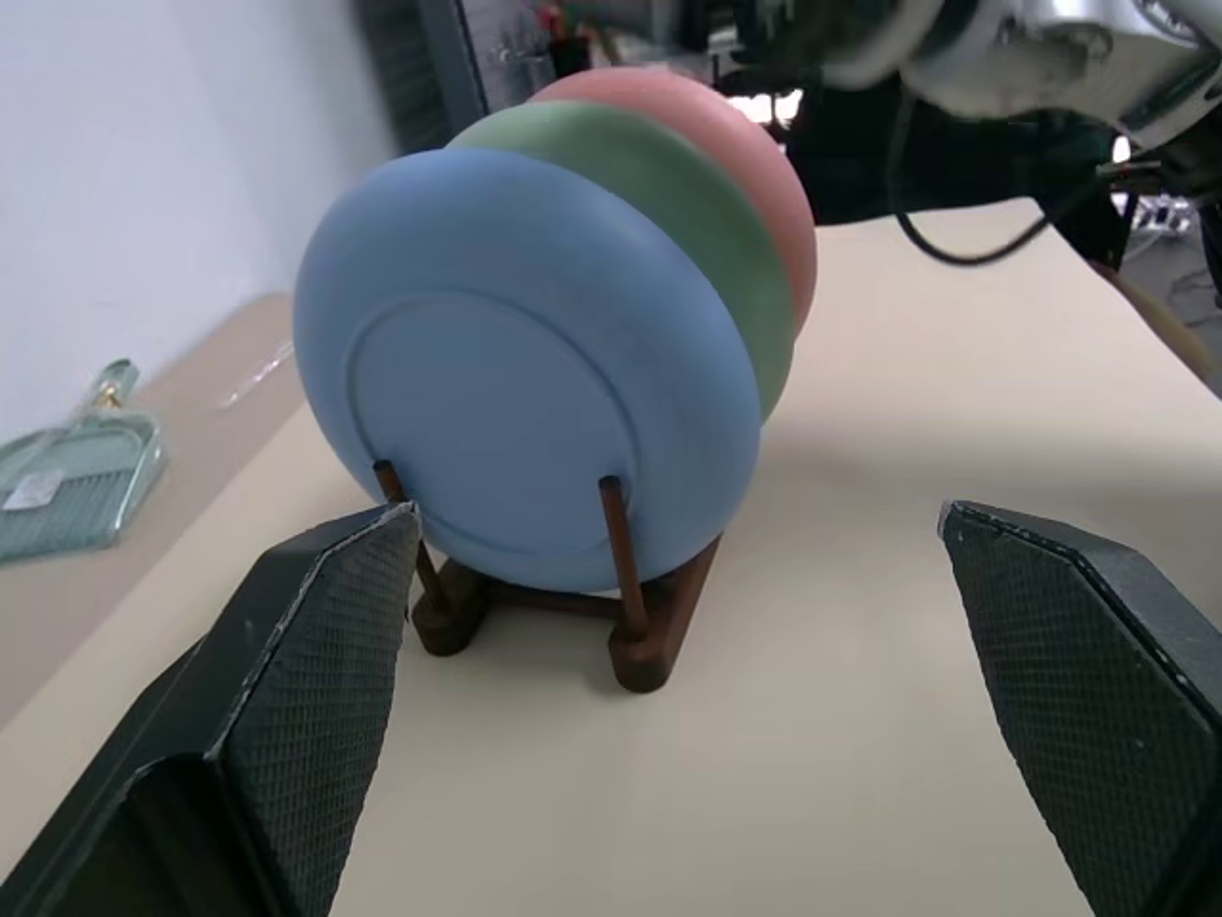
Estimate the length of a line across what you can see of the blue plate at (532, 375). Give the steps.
Real size ≈ 17.5 cm
Edges: (329, 212), (722, 527)
Apparent size = √((722 - 329)² + (527 - 212)²) = 504 px
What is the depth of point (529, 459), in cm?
26.8
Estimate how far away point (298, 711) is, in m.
0.066
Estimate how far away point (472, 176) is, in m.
0.218
